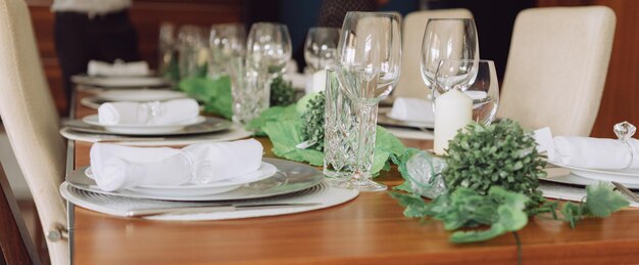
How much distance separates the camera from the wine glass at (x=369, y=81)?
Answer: About 1.70 metres.
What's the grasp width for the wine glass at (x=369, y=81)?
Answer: About 0.08 metres.
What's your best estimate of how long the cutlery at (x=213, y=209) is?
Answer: About 0.22 metres.
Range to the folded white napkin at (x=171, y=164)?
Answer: About 1.56 metres.
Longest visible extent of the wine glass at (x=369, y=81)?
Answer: About 0.23 metres.
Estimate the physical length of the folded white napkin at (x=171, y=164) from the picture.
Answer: About 0.21 metres.
